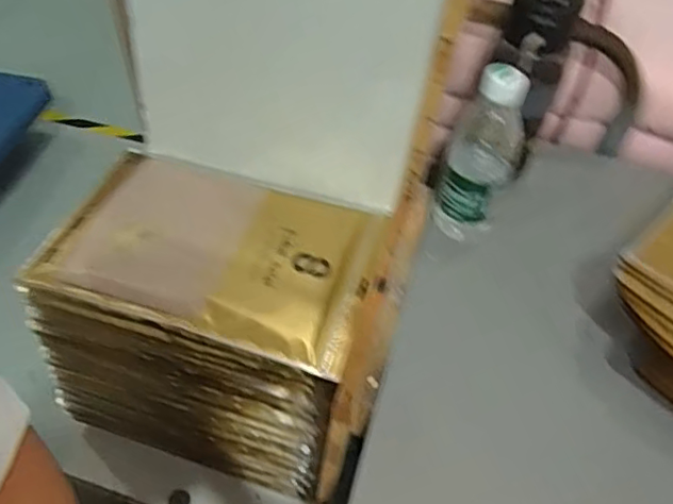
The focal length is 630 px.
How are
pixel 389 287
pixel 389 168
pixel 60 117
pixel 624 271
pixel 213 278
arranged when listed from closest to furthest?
pixel 624 271 < pixel 389 287 < pixel 213 278 < pixel 389 168 < pixel 60 117

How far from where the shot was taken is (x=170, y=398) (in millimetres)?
731

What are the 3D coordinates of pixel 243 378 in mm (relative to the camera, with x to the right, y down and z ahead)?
(-99, 134, 661)

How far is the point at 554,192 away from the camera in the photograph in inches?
26.96

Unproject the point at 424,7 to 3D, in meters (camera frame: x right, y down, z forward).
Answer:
(0.085, -0.236, 0.608)

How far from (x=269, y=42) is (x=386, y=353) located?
1.342ft

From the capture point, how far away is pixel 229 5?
72.5cm

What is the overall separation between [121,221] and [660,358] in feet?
1.844

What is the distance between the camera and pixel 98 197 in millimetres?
747

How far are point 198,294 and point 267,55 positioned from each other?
0.998 ft

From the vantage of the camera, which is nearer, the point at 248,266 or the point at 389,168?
the point at 248,266

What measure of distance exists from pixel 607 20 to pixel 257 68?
423mm

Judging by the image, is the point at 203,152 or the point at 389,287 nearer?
the point at 389,287

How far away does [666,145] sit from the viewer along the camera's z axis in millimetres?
767

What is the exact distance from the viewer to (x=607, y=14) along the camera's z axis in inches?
29.84

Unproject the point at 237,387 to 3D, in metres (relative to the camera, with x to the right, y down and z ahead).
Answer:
(-0.107, 0.147, 0.676)

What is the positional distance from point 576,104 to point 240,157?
1.393 feet

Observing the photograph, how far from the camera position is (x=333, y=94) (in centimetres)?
73.4

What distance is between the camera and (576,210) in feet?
2.181

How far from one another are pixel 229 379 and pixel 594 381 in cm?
36.1

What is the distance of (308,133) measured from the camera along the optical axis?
2.535 ft

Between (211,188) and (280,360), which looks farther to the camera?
(211,188)

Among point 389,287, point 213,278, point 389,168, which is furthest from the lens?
point 389,168
